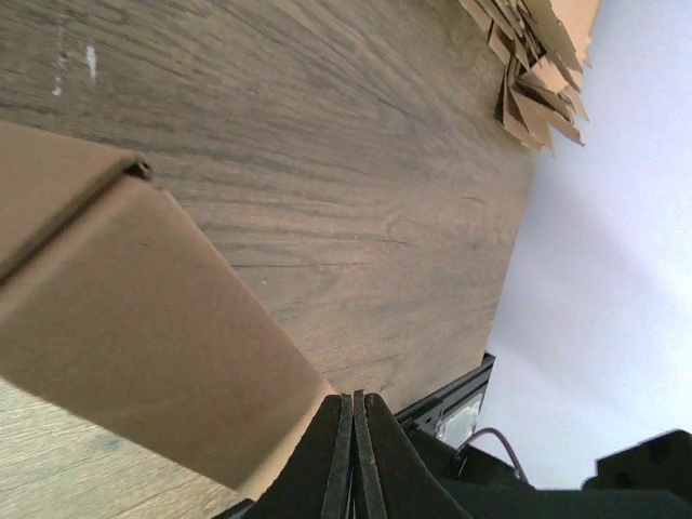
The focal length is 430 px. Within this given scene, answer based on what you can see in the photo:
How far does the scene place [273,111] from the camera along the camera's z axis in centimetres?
23.4

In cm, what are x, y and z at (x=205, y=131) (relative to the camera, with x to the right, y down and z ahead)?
(-7.0, -6.4, 20.6)

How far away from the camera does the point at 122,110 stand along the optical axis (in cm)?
17.4

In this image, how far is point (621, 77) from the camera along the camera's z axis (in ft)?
2.00

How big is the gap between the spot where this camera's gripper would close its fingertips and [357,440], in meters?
0.02

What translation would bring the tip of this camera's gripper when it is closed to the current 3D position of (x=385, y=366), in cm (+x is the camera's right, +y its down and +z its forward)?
(3.4, 6.8, 32.9)

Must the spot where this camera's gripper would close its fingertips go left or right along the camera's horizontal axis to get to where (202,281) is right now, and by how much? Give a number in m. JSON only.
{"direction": "left", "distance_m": 0.024}

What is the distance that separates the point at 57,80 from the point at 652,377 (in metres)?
0.74

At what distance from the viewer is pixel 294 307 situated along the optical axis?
292 millimetres

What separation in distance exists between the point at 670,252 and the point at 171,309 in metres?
0.70

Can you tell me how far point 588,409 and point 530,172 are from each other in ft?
1.24

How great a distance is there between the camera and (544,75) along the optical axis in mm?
461

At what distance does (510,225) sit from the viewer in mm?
620

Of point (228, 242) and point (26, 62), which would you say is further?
point (228, 242)

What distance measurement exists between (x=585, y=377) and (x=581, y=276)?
0.519 ft

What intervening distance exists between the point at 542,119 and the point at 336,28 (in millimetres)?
322

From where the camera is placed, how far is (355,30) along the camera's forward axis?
0.27 metres

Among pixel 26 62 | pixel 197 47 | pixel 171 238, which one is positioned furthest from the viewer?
pixel 197 47

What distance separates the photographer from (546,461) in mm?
696

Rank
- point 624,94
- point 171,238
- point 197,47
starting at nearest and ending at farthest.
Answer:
point 171,238 → point 197,47 → point 624,94

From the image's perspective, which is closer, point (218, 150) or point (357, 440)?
point (357, 440)

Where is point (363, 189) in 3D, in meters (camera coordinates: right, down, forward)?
(0.010, -0.055, 0.318)

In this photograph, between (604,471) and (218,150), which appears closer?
(604,471)

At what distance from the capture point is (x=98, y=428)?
20.3cm

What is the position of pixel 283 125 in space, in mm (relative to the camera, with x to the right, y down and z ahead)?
(-38, -79, 242)

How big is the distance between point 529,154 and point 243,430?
0.61 meters

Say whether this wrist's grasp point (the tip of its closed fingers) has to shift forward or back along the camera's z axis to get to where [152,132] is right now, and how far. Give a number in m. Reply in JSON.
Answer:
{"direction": "forward", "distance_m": 0.091}
